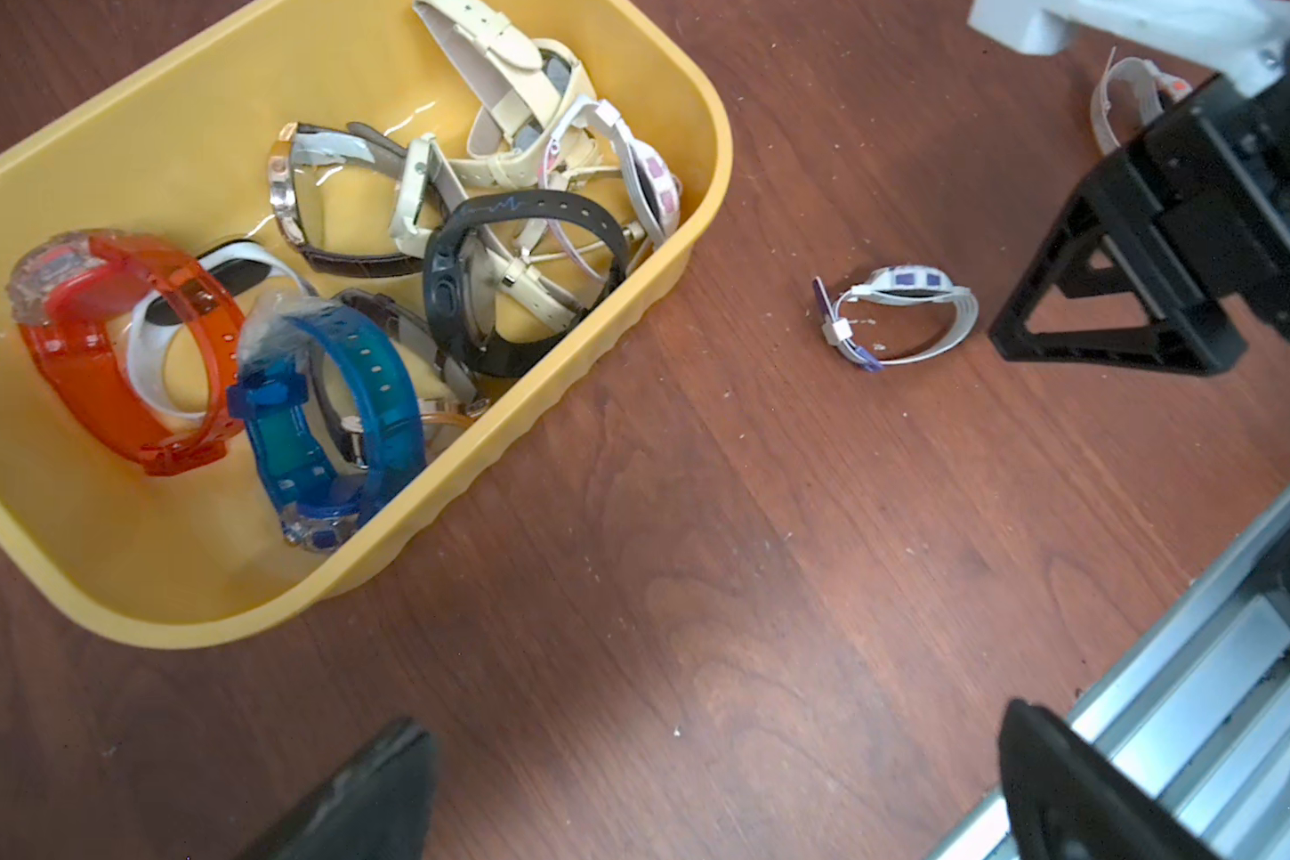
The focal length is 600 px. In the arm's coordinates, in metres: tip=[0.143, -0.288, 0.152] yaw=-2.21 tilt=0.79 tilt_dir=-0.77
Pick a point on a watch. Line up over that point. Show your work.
Watch: pixel (898, 312)
Where the gripper would land: (678, 645)
Error right in the picture ≈ 0.098 m
Error up in the picture ≈ 0.134 m
Picture right, in the arm's axes = (cos(yaw), sin(yaw)) = (cos(-2.21), sin(-2.21)) = (-0.597, -0.803)
Picture up, in the arm's axes = (-sin(yaw), cos(yaw)) = (0.803, -0.597)
Move = error right · picture right + error up · picture up = 0.098 · (-0.597, -0.803) + 0.134 · (0.803, -0.597) = (0.049, -0.159) m
Target = tip + move = (0.143, -0.288) + (0.049, -0.159) = (0.192, -0.447) m
Length of the move = √(0.049² + (-0.159)²) = 0.166 m
Already lined up (within 0.02 m)? 0.166 ≥ 0.02, so no
